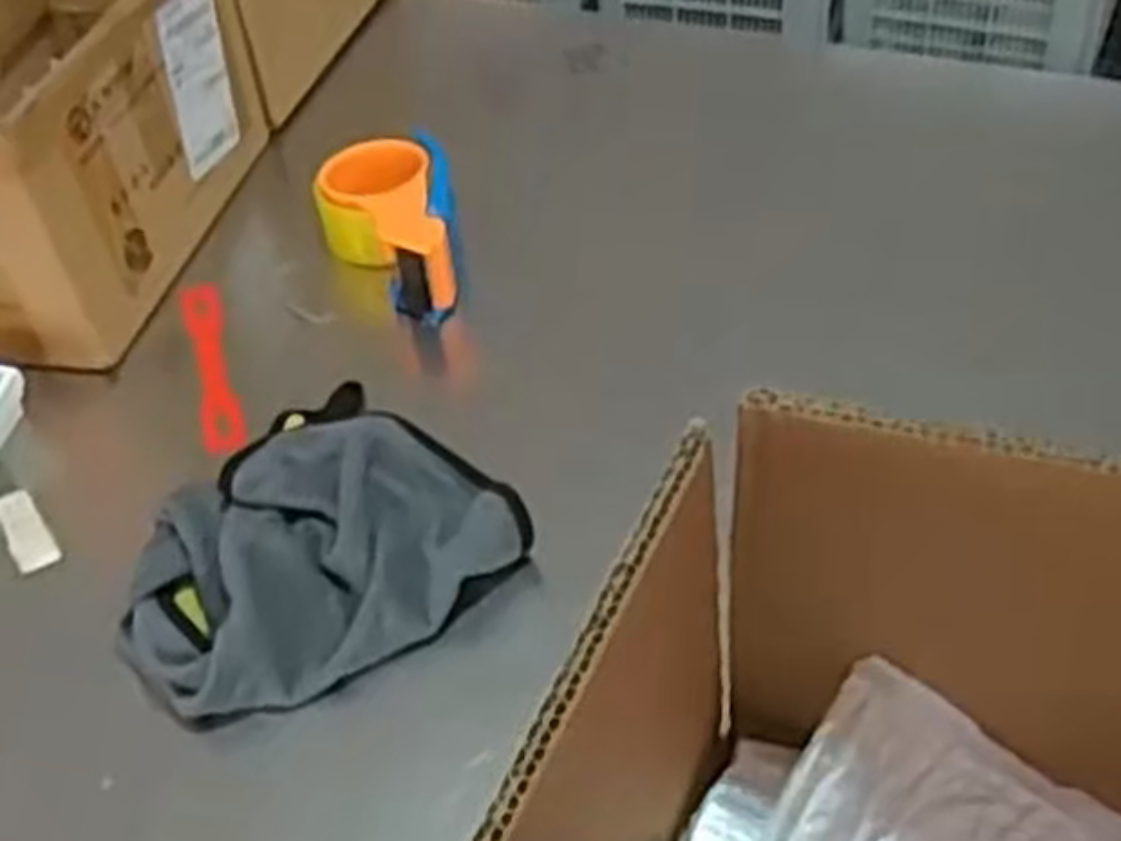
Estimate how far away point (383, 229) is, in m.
0.965
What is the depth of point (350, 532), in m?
0.777
